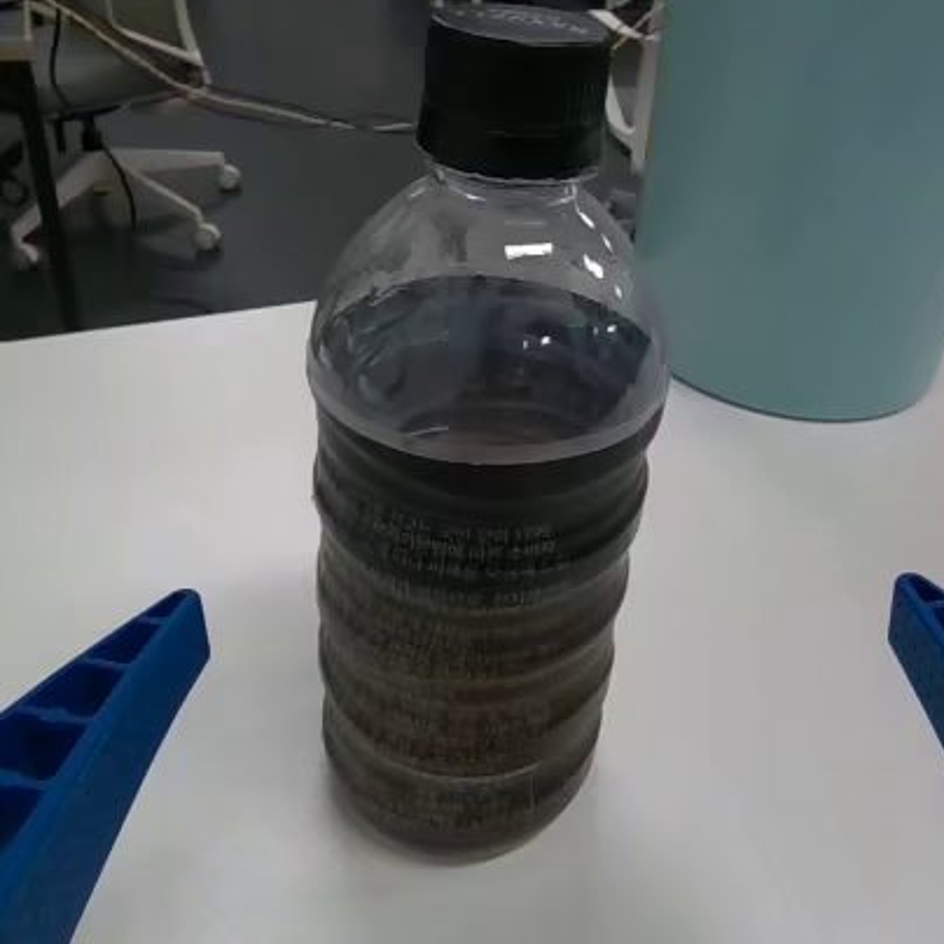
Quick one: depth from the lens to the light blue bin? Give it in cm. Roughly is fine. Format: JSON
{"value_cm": 31}

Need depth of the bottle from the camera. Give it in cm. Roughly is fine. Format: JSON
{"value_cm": 15}

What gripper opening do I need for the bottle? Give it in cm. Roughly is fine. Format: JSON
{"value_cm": 6}

